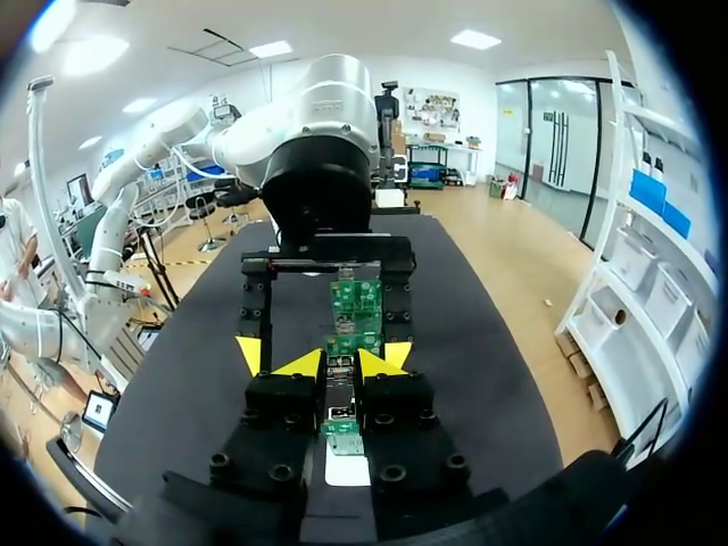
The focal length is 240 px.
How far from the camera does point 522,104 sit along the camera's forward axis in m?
2.635

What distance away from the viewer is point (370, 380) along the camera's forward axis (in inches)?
3.22

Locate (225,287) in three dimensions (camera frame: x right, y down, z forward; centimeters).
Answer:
(-28.7, 5.2, 50.8)

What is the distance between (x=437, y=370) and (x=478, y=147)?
471.2 centimetres

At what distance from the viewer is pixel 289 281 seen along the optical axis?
51.5cm

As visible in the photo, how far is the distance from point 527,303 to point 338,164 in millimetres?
1807

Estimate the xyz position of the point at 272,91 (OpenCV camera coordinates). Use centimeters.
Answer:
(-131.9, -299.4, 319.6)

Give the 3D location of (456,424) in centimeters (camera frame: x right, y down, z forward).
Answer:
(13.5, 20.0, 22.9)

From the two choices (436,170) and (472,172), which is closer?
(436,170)

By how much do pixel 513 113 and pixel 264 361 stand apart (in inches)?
198.01

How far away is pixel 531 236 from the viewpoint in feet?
7.181

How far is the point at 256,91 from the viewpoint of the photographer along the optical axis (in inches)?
124.43

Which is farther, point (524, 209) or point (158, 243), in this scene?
point (524, 209)

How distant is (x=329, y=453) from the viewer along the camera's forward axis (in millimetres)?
213

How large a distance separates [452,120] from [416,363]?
456.7 centimetres

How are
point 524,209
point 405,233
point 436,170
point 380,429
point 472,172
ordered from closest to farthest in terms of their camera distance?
point 380,429
point 405,233
point 524,209
point 436,170
point 472,172

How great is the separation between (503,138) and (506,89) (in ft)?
3.450

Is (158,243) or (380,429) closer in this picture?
(380,429)

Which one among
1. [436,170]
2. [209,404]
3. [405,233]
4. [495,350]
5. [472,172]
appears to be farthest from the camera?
[472,172]

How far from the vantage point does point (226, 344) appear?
36.6 cm

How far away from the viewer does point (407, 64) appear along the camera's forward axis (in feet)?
9.711

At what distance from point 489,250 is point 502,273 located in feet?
1.181

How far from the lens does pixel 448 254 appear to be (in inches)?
22.43
